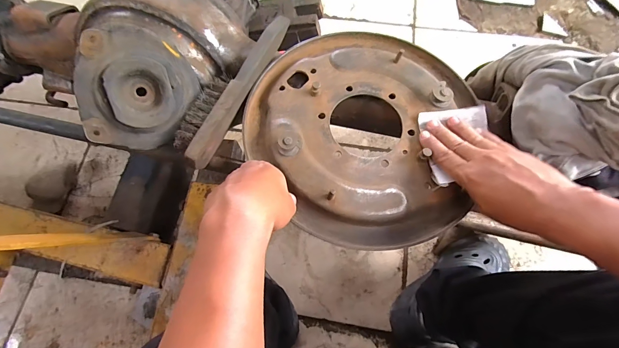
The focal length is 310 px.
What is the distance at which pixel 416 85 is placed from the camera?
42.1 cm

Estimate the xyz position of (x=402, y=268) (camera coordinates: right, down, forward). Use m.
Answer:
(0.199, 0.204, 0.688)

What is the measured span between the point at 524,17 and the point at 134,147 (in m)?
1.06

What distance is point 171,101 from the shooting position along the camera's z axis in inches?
14.82

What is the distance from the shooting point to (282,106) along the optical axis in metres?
0.40

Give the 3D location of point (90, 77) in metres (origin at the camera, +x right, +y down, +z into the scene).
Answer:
(-0.243, -0.107, 0.337)

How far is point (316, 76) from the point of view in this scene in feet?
1.38

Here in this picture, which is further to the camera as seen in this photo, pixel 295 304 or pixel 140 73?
pixel 295 304

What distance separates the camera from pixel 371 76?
426 millimetres

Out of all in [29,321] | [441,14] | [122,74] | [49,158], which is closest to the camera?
[122,74]

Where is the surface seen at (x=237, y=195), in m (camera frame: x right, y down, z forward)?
(-0.057, 0.017, 0.243)

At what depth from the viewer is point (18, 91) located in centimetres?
82.1

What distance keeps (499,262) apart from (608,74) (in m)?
0.41

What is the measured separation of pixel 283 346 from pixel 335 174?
0.31 m

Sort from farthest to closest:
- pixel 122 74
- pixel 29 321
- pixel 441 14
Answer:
pixel 441 14 → pixel 29 321 → pixel 122 74

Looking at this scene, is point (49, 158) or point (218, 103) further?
point (49, 158)

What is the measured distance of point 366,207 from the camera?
1.169 feet

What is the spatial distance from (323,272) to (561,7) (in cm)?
100.2

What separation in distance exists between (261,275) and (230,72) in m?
0.30

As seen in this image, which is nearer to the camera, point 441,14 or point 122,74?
point 122,74

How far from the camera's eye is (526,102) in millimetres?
383

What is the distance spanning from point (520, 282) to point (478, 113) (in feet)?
0.74

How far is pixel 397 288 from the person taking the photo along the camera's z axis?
26.52 inches
